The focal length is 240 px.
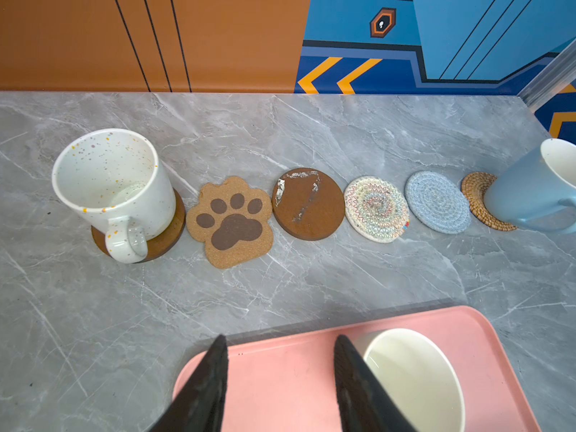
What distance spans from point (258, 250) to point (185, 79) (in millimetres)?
336

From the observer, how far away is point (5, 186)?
0.307 meters

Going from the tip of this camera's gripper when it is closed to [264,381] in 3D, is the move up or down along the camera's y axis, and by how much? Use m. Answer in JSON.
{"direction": "down", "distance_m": 0.115}

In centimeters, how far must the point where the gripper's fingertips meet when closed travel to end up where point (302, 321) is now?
21.2

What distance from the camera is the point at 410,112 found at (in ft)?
1.628

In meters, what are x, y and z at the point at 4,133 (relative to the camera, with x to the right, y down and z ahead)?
(-0.414, -0.113, 0.339)

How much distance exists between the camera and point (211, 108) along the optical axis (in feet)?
1.375

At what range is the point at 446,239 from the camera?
0.376 m

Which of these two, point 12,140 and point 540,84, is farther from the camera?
point 540,84

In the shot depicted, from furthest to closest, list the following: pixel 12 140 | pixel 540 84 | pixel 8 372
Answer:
pixel 540 84
pixel 12 140
pixel 8 372

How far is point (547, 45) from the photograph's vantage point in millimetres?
513

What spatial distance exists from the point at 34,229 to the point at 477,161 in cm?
69.9

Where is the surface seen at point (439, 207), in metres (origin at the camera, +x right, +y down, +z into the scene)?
(0.242, -0.013, 0.393)

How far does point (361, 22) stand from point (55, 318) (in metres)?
0.574

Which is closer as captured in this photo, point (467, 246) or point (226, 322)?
point (226, 322)

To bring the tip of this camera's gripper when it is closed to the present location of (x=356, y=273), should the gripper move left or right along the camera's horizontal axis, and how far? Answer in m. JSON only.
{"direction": "right", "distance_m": 0.095}

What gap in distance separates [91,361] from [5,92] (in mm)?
426

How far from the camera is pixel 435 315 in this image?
317 millimetres

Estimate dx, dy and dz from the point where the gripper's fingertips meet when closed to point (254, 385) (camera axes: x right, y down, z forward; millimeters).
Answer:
(-32, 117, 162)

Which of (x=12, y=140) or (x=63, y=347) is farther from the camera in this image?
(x=12, y=140)

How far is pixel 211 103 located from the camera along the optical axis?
42.5 centimetres

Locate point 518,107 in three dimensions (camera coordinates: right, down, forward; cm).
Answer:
(52.2, -23.0, 56.0)

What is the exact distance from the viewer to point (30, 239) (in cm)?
28.5

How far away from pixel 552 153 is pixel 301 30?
0.412m

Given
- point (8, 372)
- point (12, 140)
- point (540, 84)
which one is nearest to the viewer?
point (8, 372)

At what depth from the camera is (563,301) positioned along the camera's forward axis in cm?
36.1

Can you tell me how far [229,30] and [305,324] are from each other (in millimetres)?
424
